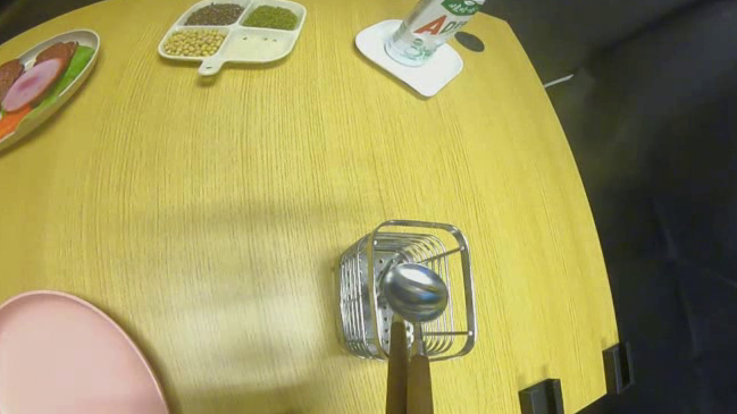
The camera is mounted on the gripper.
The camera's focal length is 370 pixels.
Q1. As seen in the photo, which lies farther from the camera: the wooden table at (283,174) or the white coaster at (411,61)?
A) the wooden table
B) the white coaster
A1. B)

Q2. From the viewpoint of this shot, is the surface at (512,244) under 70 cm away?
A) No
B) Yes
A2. B)

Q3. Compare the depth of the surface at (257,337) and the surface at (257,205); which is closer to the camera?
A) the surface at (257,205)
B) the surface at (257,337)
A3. B)

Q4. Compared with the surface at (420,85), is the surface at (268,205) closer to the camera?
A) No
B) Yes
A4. B)

